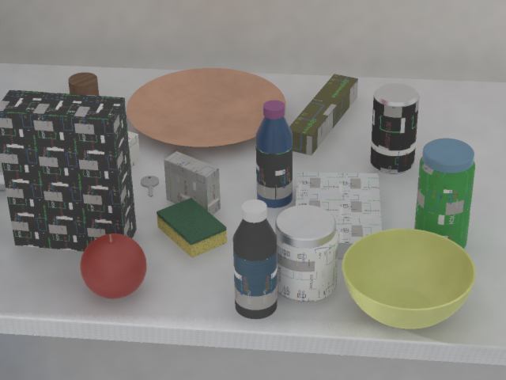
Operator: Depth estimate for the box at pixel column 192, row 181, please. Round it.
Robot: 1.6m
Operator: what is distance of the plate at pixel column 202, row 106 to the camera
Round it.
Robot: 1.8m
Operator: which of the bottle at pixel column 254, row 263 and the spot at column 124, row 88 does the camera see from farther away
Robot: The spot at column 124, row 88
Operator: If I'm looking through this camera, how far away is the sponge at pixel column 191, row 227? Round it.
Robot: 1.5m
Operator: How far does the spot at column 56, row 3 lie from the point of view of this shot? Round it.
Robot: 2.0m
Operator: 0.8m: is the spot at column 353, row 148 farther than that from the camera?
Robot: Yes
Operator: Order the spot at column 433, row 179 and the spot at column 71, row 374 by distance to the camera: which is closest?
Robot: The spot at column 433, row 179
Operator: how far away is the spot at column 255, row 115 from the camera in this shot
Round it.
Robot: 1.8m
